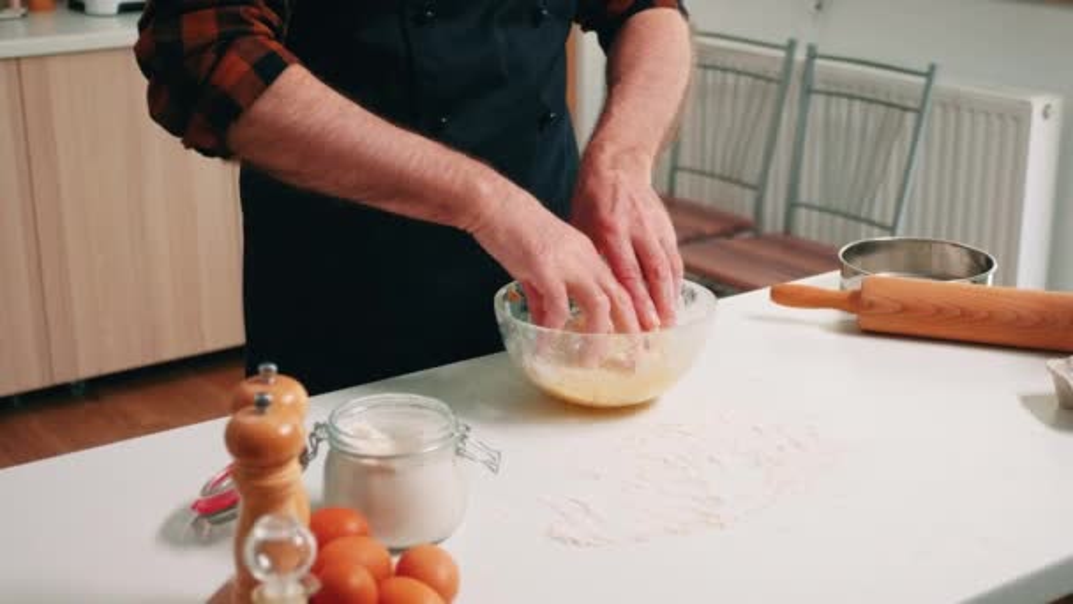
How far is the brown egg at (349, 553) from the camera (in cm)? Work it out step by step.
Edges: (318, 553), (393, 562)
Actual size ≈ 4.8 cm
Size in the image = √((393 − 318)² + (562 − 553)²) = 76 px
Focal length ≈ 1350 px
Depth = focal length × actual size / size in the image = 1350 × 4.8 / 76 = 85.3 cm
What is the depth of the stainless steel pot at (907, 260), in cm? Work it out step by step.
Edges: (840, 265), (995, 259)
Actual size ≈ 18.2 cm
Size in the image = √((995 − 840)² + (265 − 259)²) = 155 px
Depth = focal length × actual size / size in the image = 1350 × 18.2 / 155 = 158.5 cm
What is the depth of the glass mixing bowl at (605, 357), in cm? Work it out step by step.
Edges: (494, 311), (716, 308)
Actual size ≈ 20.4 cm
Size in the image = √((716 − 494)² + (311 − 308)²) = 222 px
Depth = focal length × actual size / size in the image = 1350 × 20.4 / 222 = 124.1 cm
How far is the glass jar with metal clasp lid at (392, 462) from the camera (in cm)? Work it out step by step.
Edges: (315, 422), (459, 525)
Actual size ≈ 13.0 cm
Size in the image = √((459 − 315)² + (525 − 422)²) = 177 px
Depth = focal length × actual size / size in the image = 1350 × 13.0 / 177 = 99.2 cm
